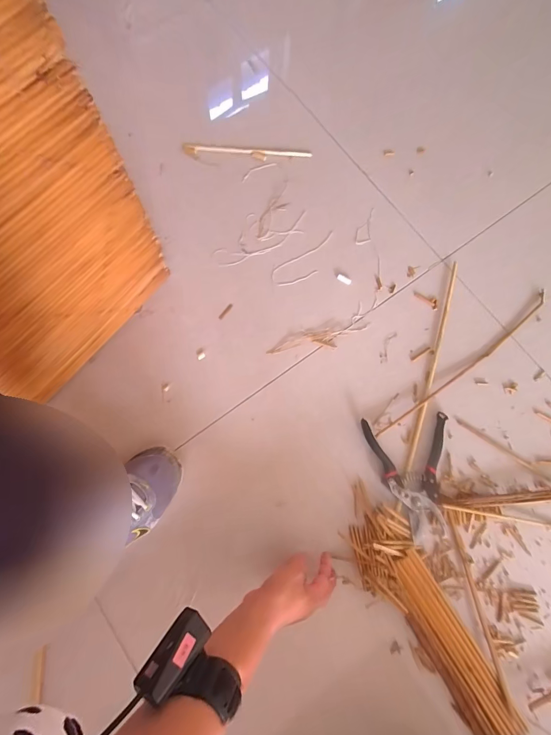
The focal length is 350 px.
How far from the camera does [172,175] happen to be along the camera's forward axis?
2.295 feet

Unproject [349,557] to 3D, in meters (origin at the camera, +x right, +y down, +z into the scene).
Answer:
(0.108, 0.281, 0.509)

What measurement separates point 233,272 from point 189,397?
0.800 ft

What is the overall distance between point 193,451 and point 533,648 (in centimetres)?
58.2

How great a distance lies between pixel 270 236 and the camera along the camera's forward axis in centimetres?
66.3

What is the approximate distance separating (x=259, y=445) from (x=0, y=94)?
49.2 cm

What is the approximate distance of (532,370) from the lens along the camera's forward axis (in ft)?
1.988

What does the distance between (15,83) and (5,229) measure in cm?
12.8

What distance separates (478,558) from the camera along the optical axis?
1.731ft

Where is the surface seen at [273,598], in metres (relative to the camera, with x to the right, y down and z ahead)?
(-0.003, 0.271, 0.405)

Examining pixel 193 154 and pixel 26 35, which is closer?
pixel 26 35

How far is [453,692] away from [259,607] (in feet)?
1.103

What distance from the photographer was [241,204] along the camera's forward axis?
68.3cm

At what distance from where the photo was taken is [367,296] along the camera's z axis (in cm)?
63.6

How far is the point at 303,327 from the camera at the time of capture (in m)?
0.617

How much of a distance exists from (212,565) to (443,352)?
20.22 inches

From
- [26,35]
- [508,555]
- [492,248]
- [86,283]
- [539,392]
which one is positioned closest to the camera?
[26,35]

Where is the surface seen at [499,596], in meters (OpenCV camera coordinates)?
(0.334, 0.343, 0.513)

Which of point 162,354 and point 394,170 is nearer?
point 162,354

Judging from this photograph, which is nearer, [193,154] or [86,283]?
[86,283]

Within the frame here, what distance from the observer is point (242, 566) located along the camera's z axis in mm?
515

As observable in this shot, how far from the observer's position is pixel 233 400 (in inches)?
23.12

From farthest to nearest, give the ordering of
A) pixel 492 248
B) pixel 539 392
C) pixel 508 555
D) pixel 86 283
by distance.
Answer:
pixel 492 248 > pixel 539 392 > pixel 508 555 > pixel 86 283
